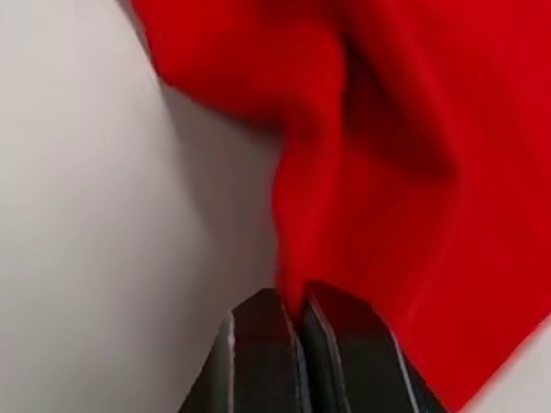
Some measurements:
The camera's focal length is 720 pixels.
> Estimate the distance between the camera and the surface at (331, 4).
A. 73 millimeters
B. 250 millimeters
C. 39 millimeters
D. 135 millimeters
D
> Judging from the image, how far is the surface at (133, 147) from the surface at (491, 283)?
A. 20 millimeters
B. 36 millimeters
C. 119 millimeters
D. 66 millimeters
D
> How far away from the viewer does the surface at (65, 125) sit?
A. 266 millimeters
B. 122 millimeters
B
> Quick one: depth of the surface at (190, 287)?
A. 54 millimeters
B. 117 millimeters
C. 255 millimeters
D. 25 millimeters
B
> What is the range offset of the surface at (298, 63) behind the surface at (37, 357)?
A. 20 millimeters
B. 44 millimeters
A
